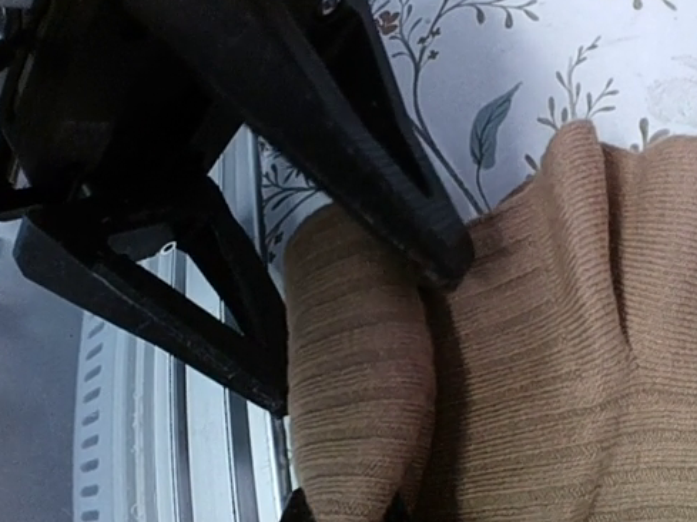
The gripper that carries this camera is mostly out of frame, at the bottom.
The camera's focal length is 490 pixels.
### how far to the brown knit @ (612, 464) from gripper tips in each direction
Right: 4.6 cm; up: 2.5 cm; back: 1.4 cm.

